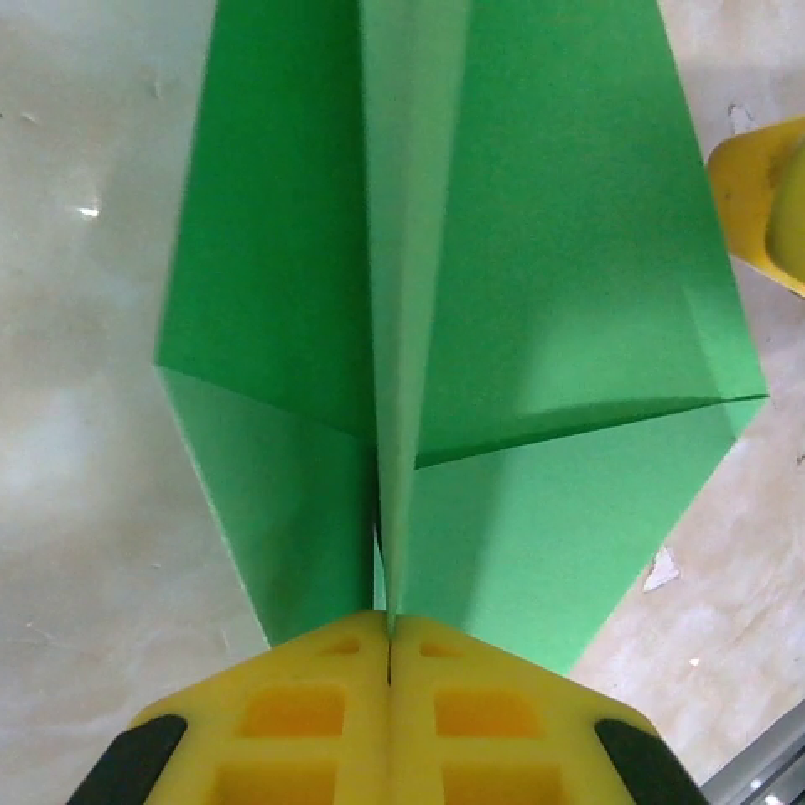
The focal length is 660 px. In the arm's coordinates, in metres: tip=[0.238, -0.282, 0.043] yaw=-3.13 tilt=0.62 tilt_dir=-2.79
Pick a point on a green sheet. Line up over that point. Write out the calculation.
Green sheet: pixel (453, 334)
Where the gripper would land: (352, 614)
Error right in the image: about 0.010 m
Error up in the image: about 0.044 m
Image right, in the arm's axes = (cos(yaw), sin(yaw)) = (cos(-3.13), sin(-3.13)) = (-1.000, -0.012)
Image up, in the arm's axes = (-sin(yaw), cos(yaw)) = (0.012, -1.000)
Move = error right * image right + error up * image up = 0.010 * (-1.000, -0.012) + 0.044 * (0.012, -1.000) = (-0.009, -0.044) m
Target = tip + move = (0.238, -0.282) + (-0.009, -0.044) = (0.229, -0.326) m
Length of the move = sqrt((-0.009)^2 + (-0.044)^2) = 0.045 m
Lined up already (within 0.02 m)? 0.045 >= 0.02, so no
